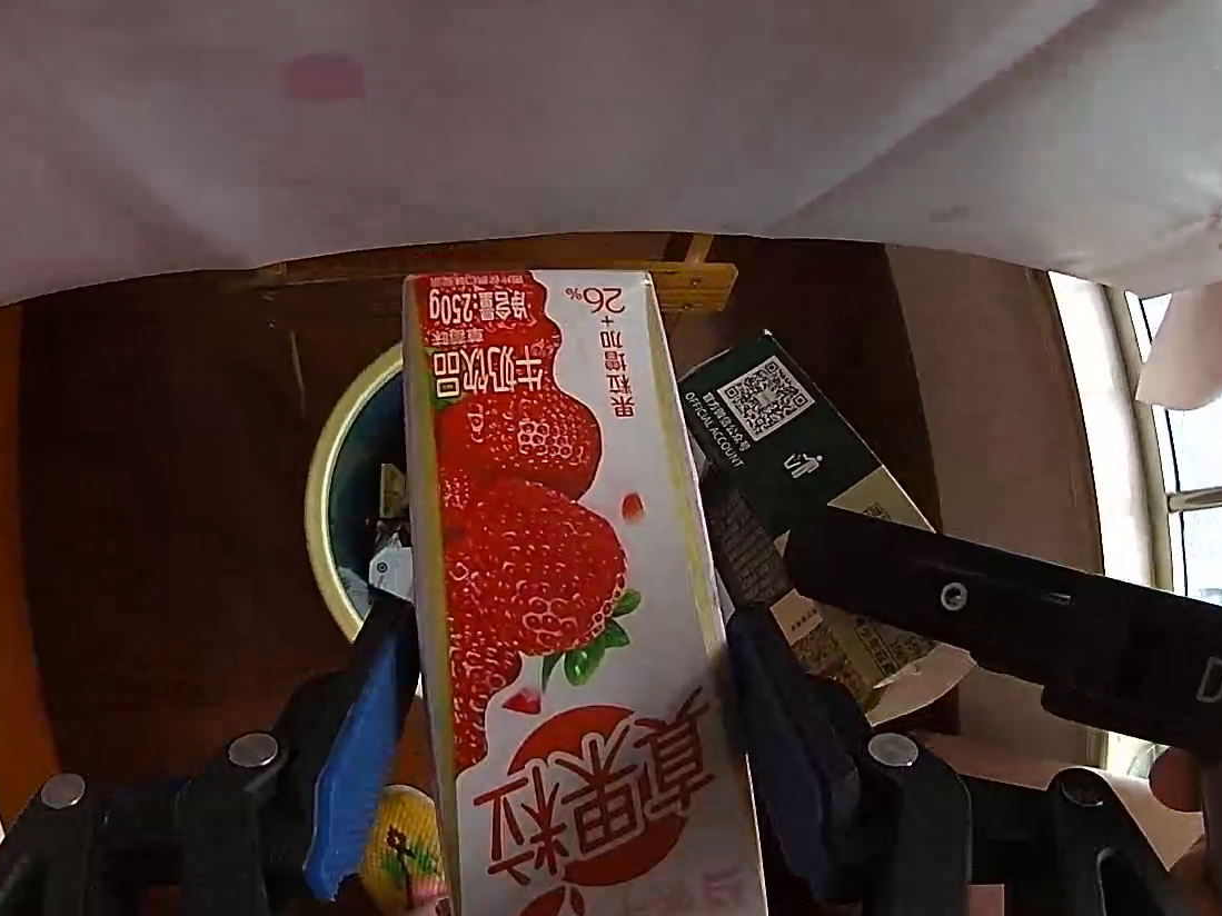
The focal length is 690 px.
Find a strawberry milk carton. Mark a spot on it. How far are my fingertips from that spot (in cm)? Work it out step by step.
Where the fingertips would meet: pixel (562, 619), depth ≈ 13.1 cm
Strawberry milk carton: pixel (595, 799), depth ≈ 8.5 cm
Forward = object depth - fingertip depth = 8.5 - 13.1 = -4.6 cm
Right of the fingertips ≈ 0.5 cm
Down from the fingertips ≈ 1.5 cm
Distance = √(forward² + right² + down²) = √((-4.6)² + 0.5² + 1.5²) = 4.9 cm
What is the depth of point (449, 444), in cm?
9.7
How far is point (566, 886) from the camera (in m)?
0.082
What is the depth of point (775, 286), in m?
0.829
